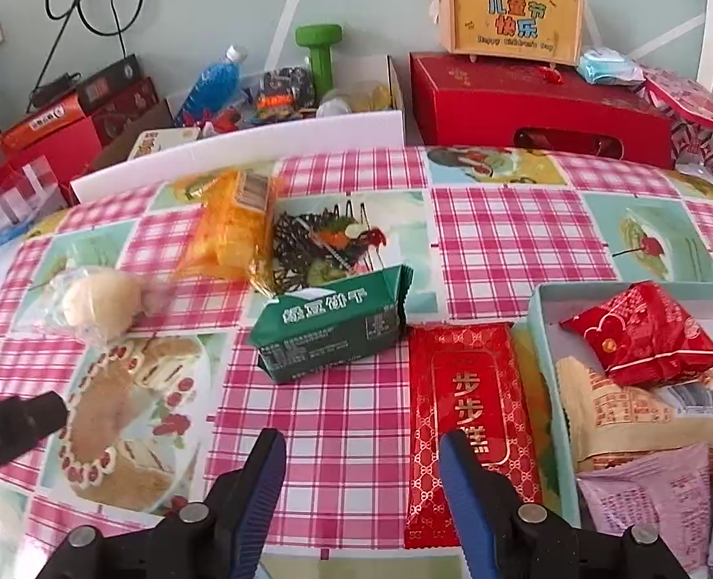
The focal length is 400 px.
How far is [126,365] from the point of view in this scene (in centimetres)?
21.9

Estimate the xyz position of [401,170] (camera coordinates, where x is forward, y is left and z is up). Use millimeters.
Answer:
(316, -37, 99)

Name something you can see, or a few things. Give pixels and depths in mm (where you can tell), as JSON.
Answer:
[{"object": "orange-wrapped snack", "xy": [233, 223], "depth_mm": 229}, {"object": "green biscuit pack", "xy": [329, 332], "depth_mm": 177}, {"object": "red foil packet", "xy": [470, 415], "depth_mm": 164}, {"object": "checked tablecloth", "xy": [512, 217], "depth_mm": 270}, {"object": "pale tray", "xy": [547, 332]}]

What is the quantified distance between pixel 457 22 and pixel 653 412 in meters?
0.539

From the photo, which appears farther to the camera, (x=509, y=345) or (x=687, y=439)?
(x=509, y=345)

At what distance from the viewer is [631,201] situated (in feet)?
0.895

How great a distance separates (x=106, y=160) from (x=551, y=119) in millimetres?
583

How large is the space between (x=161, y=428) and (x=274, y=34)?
0.625 m

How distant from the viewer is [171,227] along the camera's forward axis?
11.89 inches

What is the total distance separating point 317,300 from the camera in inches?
7.12

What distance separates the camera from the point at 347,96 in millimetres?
463

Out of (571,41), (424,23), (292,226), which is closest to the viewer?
(292,226)

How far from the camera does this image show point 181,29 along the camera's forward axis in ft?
1.734

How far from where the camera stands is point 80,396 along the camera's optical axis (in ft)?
0.666

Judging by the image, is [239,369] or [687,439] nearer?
[687,439]

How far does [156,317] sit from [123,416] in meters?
0.076

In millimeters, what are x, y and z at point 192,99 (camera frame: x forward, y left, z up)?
(551, 264, 317)

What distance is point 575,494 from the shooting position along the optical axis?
0.116 m
